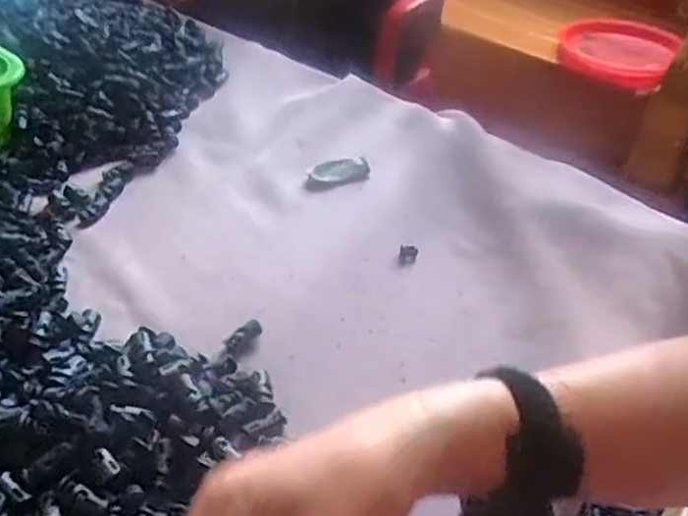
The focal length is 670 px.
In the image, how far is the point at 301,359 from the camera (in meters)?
0.461

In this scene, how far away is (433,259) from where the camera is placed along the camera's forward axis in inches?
21.45

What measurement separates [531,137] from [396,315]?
1.101m

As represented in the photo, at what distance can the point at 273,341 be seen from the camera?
1.536 ft

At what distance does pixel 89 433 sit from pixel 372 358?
0.190m

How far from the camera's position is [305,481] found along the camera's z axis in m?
0.264

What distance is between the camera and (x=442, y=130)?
26.79 inches

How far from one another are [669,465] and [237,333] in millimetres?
272

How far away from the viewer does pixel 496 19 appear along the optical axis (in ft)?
5.011

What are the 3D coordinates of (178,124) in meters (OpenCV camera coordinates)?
(-0.165, -0.134, 0.663)

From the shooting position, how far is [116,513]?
344 millimetres

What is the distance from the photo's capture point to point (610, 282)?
501mm

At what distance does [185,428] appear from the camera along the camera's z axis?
0.389 meters

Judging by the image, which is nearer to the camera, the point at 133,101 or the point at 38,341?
the point at 38,341

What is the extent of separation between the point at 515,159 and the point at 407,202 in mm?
121

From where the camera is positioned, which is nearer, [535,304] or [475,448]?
[475,448]

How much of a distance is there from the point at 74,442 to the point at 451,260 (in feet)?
1.030

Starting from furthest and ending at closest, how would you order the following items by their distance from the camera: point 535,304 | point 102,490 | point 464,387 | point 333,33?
point 333,33 → point 535,304 → point 102,490 → point 464,387

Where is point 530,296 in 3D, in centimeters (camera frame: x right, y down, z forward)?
(13.9, 2.9, 50.2)

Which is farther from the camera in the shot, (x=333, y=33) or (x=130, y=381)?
(x=333, y=33)

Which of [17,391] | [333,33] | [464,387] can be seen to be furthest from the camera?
[333,33]

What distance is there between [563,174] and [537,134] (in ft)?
2.883

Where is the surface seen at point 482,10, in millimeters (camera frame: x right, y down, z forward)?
(308, -551, 1489)
